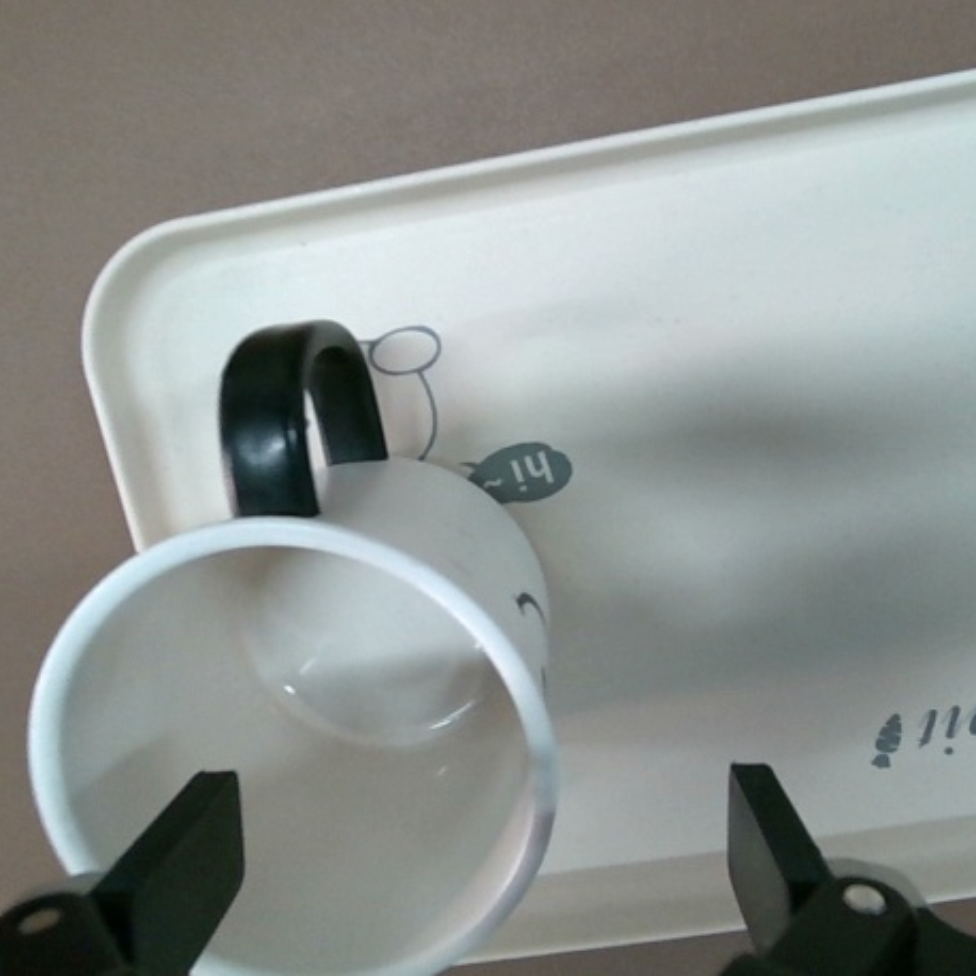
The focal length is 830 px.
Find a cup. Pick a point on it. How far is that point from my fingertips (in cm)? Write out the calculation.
Where the fingertips would meet: at (489, 785), depth ≈ 16.4 cm
Cup: at (337, 644), depth ≈ 23.5 cm
Ahead = object depth − fingertip depth = 23.5 − 16.4 = 7.1 cm
Right of the fingertips ≈ -4.8 cm
Down from the fingertips ≈ -1.4 cm
Distance = √(ahead² + right² + down²) = √(7.1² + (-4.8)² + (-1.4)²) = 8.7 cm
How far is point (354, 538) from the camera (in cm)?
14.1
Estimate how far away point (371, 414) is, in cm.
20.5
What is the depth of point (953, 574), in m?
0.23
